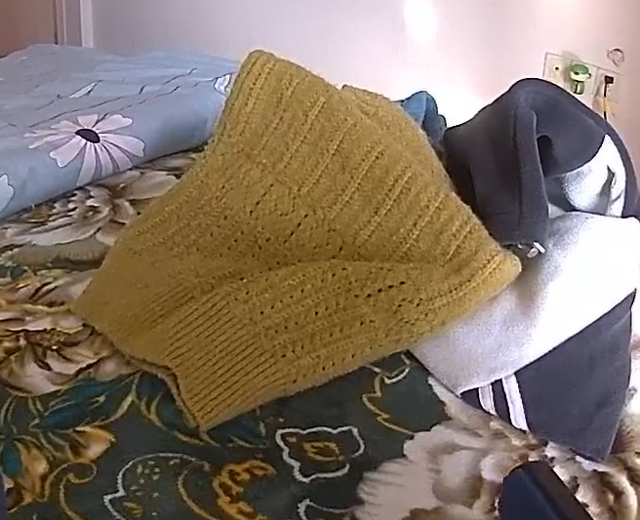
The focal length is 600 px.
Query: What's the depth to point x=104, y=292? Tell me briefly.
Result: About 0.435 m.
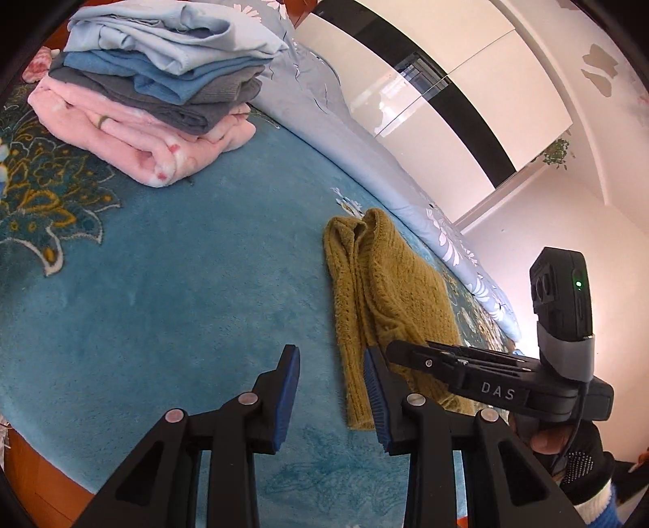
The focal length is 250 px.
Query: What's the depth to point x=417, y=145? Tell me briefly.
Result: About 1.624 m.
